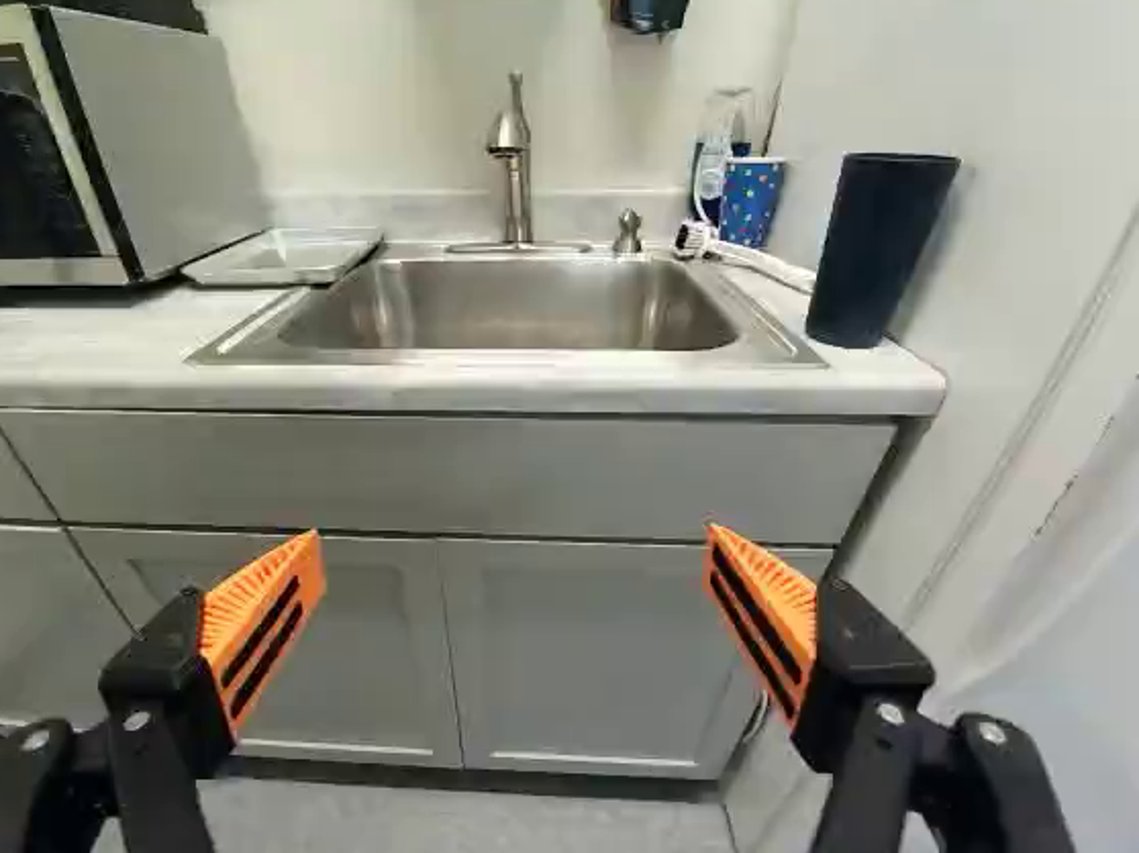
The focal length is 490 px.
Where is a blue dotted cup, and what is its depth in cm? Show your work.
Position in the image: (756, 178)
Edge pixels: (724, 196), (777, 204)
Span in the image = √((777 − 724)² + (204 − 196)²) = 54 px
Real span ≈ 8.1 cm
Distance from the camera = focal length × real span / span in the image = 490 × 8.1 / 54 = 73.5 cm
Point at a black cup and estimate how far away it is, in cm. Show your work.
Position in the image: (890, 196)
Edge pixels: (858, 348), (903, 153)
Span in the image = √((903 − 858)² + (348 − 153)²) = 200 px
Real span ≈ 17.3 cm
Distance from the camera = focal length × real span / span in the image = 490 × 17.3 / 200 = 42.4 cm
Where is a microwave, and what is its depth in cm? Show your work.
Position in the image: (84, 141)
Edge pixels: (52, 9), (52, 284)
Span in the image = 284 − 9 = 275 px
Real span ≈ 31.1 cm
Distance from the camera = focal length × real span / span in the image = 490 × 31.1 / 275 = 55.4 cm
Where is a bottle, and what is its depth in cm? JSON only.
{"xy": [723, 127], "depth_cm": 81.0}
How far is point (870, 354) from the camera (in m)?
0.482
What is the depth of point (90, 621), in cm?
70.2
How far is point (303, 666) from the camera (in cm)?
76.0
